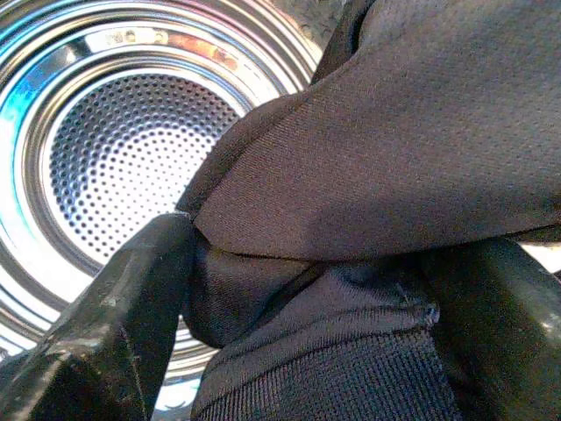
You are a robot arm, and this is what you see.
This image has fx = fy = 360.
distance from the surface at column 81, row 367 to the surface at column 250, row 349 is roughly 45 mm
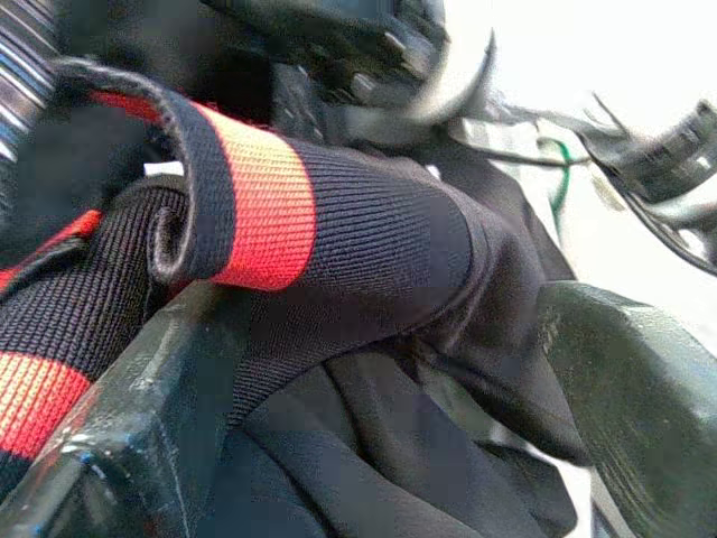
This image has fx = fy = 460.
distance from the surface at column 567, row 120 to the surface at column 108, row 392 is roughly 217 mm
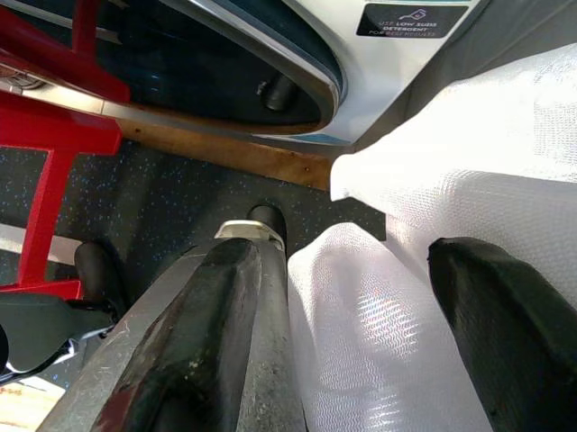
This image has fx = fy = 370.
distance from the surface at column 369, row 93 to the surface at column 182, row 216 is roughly 436 mm
